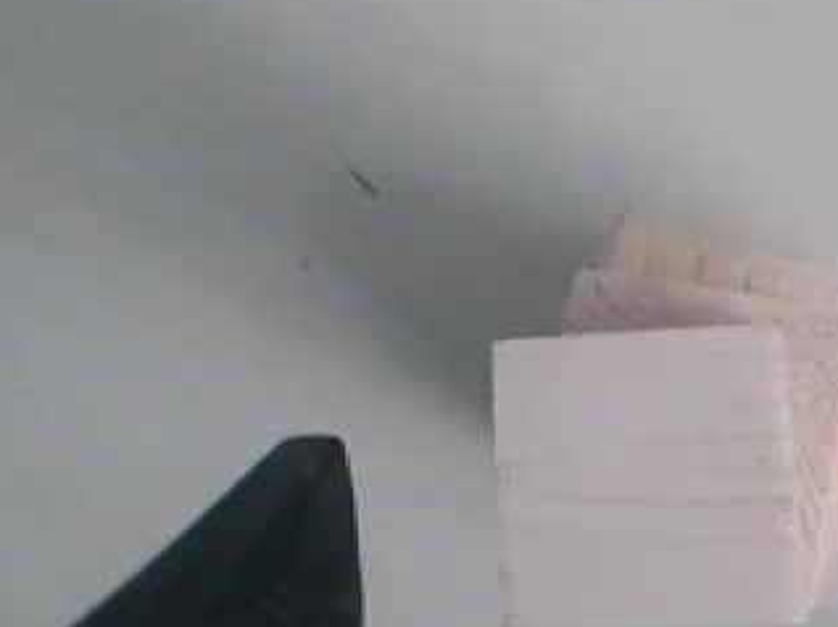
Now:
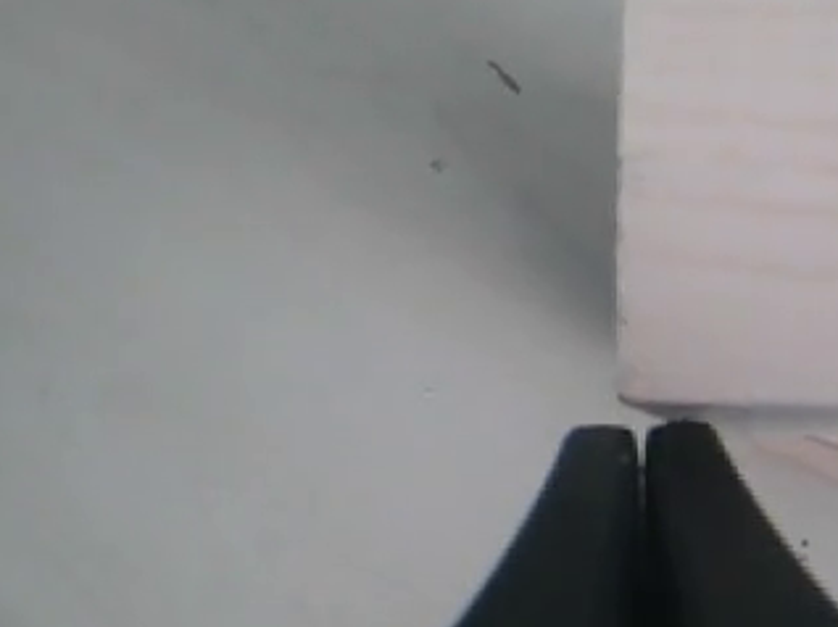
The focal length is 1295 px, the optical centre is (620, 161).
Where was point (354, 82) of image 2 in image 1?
[225, 190]
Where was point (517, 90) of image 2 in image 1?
[375, 193]
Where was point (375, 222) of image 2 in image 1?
[254, 317]
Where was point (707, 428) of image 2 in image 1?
on the gripper
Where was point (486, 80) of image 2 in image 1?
[346, 185]
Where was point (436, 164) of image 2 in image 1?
[306, 262]
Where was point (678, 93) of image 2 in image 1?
[526, 423]
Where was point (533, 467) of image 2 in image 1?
[410, 524]
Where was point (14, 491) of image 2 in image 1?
out of view
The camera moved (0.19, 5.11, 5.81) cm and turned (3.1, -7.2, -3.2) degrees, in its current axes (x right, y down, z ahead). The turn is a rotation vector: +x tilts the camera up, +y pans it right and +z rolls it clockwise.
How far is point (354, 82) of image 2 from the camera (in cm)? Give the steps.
Match in image 1: (225, 190)
Lens distortion: small
With the camera's turn undone = (225, 190) rotated by (-3.1, 7.2, 3.2) degrees = (394, 241)
Disparity in y = 241 - 82 = 159 px
Pixels from centre = 241 - 161 = 80 px
Depth = (focal length · move down - pixels from centre · move ahead) / disparity = (1295 · 5.11 - 80 · 5.81) / 159 = (6617.45 - 464.8) / 159 = 6152.65 / 159 = 38.7 cm
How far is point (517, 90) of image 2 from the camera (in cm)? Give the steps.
Match in image 1: (375, 193)
Lens distortion: small
With the camera's turn undone = (375, 193) rotated by (-3.1, 7.2, 3.2) degrees = (537, 253)
Disparity in y = 253 - 90 = 163 px
Pixels from centre = 253 - 161 = 92 px
Depth = (focal length · move down - pixels from centre · move ahead) / disparity = (1295 · 5.11 - 92 · 5.81) / 163 = (6617.45 - 534.52) / 163 = 6082.93 / 163 = 37.3 cm
